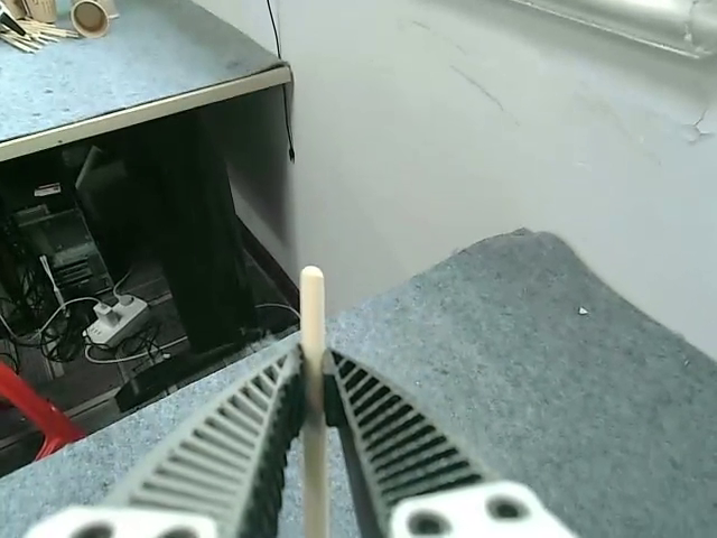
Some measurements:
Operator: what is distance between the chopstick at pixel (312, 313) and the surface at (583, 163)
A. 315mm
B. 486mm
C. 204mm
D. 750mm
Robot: B. 486mm
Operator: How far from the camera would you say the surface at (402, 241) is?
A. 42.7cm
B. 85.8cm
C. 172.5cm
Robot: B. 85.8cm
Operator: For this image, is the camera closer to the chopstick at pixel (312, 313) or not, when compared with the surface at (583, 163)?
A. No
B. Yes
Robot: B. Yes
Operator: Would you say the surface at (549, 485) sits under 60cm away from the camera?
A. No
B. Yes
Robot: B. Yes
